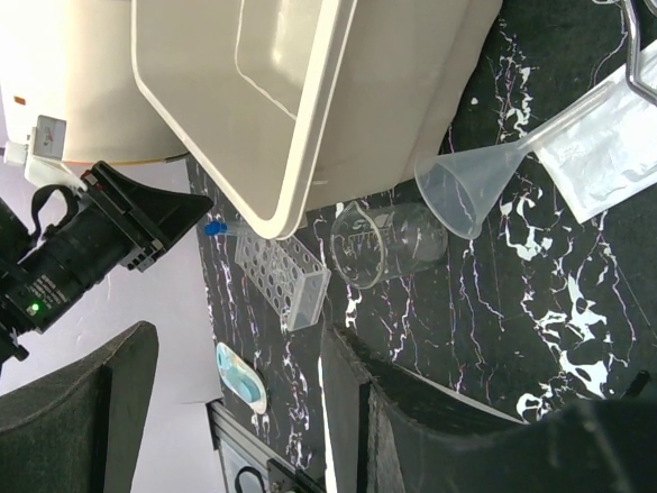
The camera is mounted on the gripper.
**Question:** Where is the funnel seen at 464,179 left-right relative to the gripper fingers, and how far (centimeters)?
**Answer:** right by 13.4 cm

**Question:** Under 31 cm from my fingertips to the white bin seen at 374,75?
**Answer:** yes

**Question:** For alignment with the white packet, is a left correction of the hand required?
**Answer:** no

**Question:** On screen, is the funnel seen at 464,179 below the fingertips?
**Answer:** no

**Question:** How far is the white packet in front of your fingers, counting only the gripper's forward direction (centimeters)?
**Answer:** approx. 12.6 cm

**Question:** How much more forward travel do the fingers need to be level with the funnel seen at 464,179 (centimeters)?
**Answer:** approx. 15.2 cm

